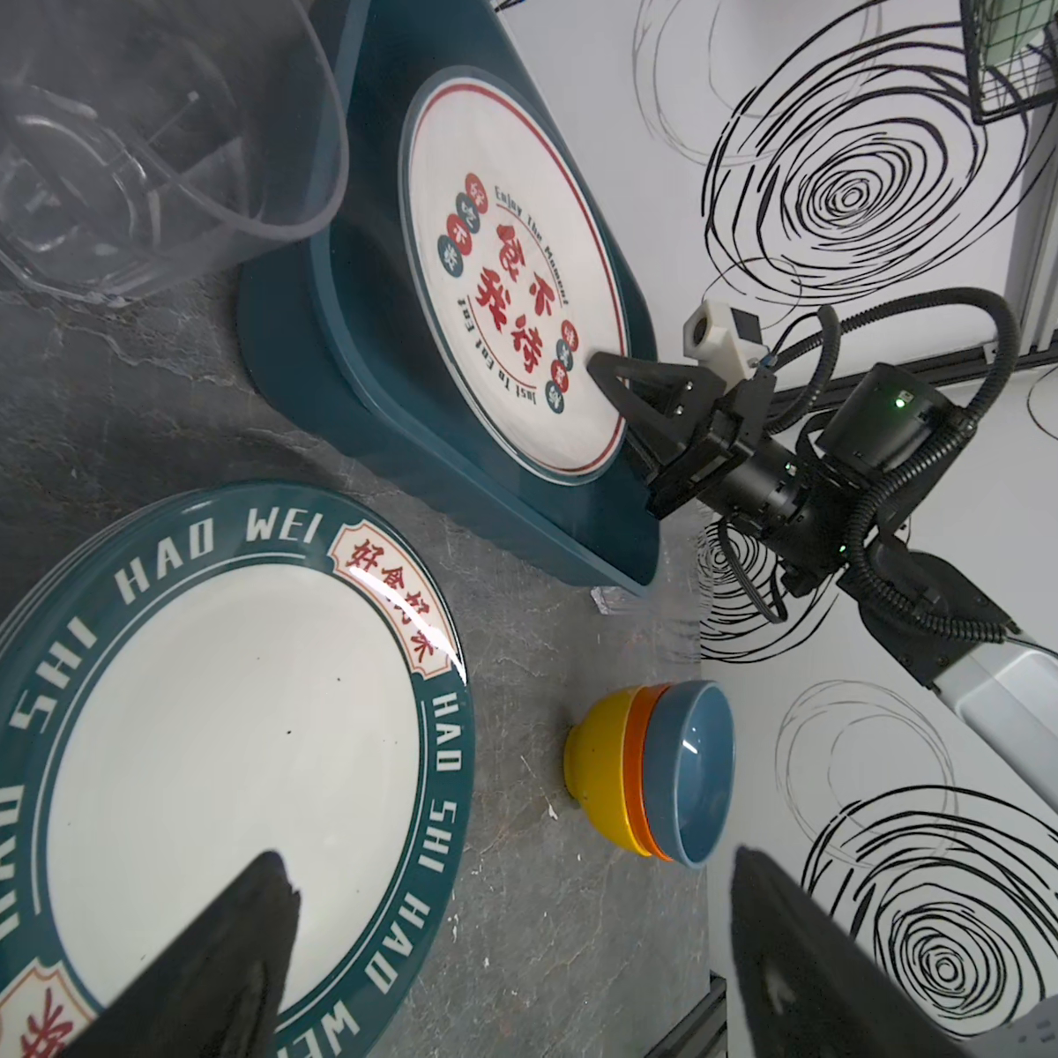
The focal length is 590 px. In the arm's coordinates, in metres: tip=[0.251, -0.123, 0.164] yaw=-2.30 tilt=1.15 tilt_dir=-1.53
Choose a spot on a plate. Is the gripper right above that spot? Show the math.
Plate: at (517, 288)
Going straight down, the gripper lands at: (74, 794)
Gap right in the image ≈ 0.164 m
Gap up in the image ≈ 0.229 m
Image right, in the arm's axes = (cos(yaw), sin(yaw)) = (cos(-2.30), sin(-2.30)) = (-0.666, -0.746)
Image up, in the arm's axes = (-sin(yaw), cos(yaw)) = (0.746, -0.666)
Move = gap right × image right + gap up × image up = 0.164 × (-0.666, -0.746) + 0.229 × (0.746, -0.666) = (0.062, -0.275) m
New position = tip + move = (0.251, -0.123) + (0.062, -0.275) = (0.313, -0.398) m
Length of the move = √(0.062² + (-0.275)²) = 0.282 m
Lined up (within 0.02 m)? 0.282 ≥ 0.02, so no
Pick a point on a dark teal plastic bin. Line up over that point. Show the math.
Dark teal plastic bin: at (335, 336)
Going straight down, the gripper lands at: (74, 794)
Gap right in the image ≈ 0.034 m
Gap up in the image ≈ 0.133 m
Image right, in the arm's axes = (cos(yaw), sin(yaw)) = (cos(-2.30), sin(-2.30)) = (-0.666, -0.746)
Image up, in the arm's axes = (-sin(yaw), cos(yaw)) = (0.746, -0.666)
Move = gap right × image right + gap up × image up = 0.034 × (-0.666, -0.746) + 0.133 × (0.746, -0.666) = (0.077, -0.114) m
New position = tip + move = (0.251, -0.123) + (0.077, -0.114) = (0.328, -0.237) m
Length of the move = √(0.077² + (-0.114)²) = 0.138 m
Already lined up (within 0.02 m)? 0.138 ≥ 0.02, so no
